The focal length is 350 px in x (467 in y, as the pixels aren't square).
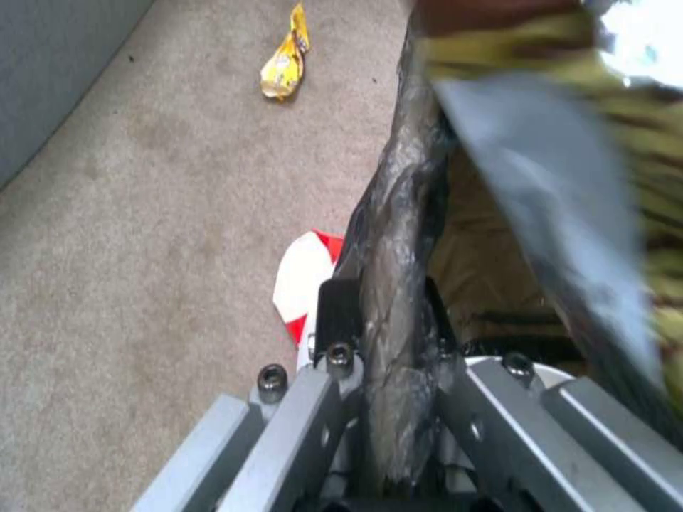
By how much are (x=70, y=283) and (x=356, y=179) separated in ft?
1.396

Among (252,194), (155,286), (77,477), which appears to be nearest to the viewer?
(77,477)

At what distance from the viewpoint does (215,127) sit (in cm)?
61.3

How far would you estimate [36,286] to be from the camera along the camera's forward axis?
44.8 centimetres

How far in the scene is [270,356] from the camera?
1.464ft

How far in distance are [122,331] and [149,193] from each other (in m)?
0.174

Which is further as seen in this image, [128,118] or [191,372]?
[128,118]

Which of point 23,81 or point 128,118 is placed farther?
point 128,118

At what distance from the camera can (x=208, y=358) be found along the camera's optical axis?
43.9 centimetres

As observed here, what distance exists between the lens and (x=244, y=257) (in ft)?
1.678

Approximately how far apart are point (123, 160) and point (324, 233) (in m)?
0.337

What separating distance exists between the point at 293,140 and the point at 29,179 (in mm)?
399

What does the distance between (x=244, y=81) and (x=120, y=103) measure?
0.218 metres

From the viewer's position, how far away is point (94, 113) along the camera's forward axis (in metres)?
0.583

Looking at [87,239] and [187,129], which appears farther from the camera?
[187,129]

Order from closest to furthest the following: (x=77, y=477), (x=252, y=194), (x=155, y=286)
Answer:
(x=77, y=477) → (x=155, y=286) → (x=252, y=194)

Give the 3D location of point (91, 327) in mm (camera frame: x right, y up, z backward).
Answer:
(-314, -65, -437)

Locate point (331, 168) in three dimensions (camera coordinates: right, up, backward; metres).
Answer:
(-0.013, 0.116, -0.592)

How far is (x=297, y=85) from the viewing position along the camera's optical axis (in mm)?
683

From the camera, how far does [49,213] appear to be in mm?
493

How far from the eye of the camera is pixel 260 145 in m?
0.609

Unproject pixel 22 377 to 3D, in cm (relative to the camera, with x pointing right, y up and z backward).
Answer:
(-36.8, -10.3, -40.0)

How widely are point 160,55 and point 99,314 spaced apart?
416mm
